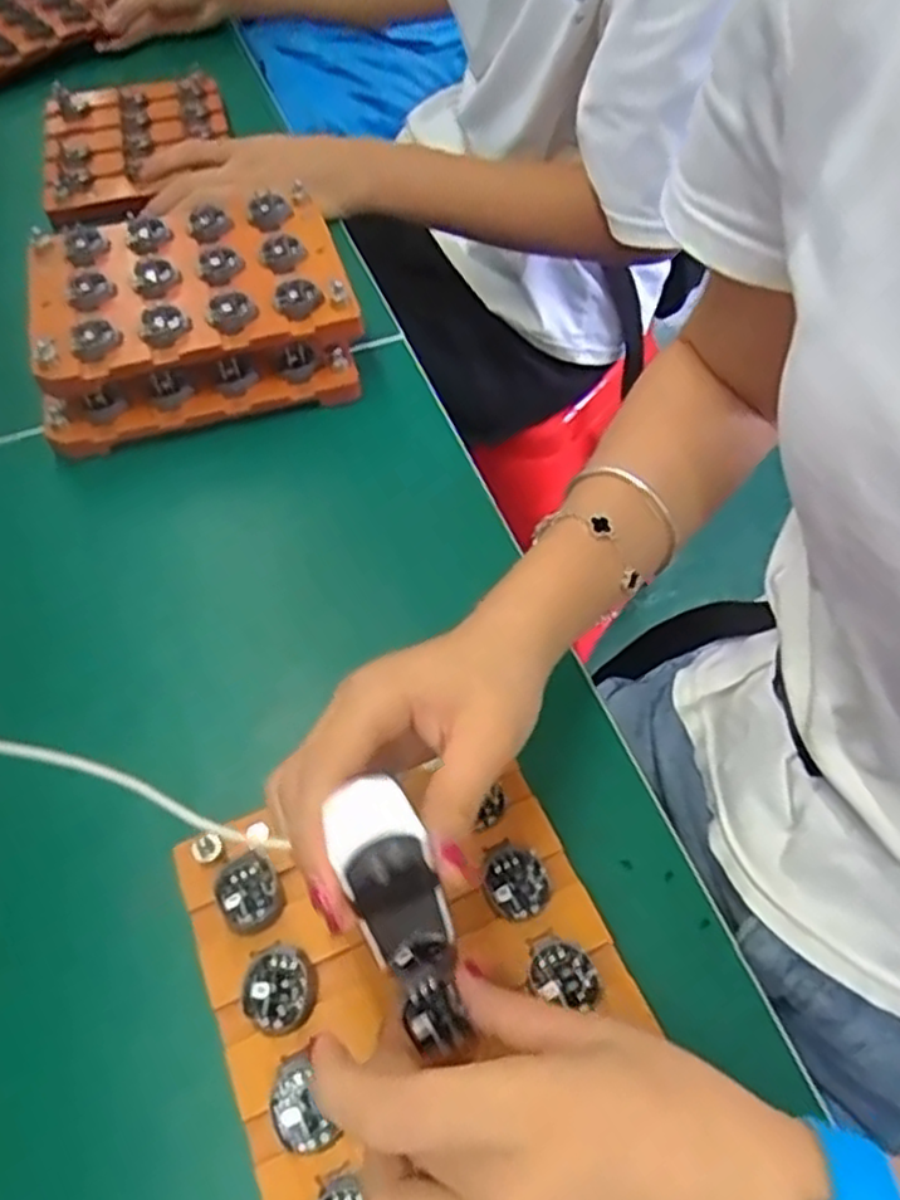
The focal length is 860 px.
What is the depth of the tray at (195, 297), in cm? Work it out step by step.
Edge pixels: (27, 323), (346, 272)
Actual size ≈ 20.2 cm
Size in the image = √((346 − 27)² + (323 − 272)²) = 323 px
Depth = focal length × actual size / size in the image = 860 × 20.2 / 323 = 53.8 cm
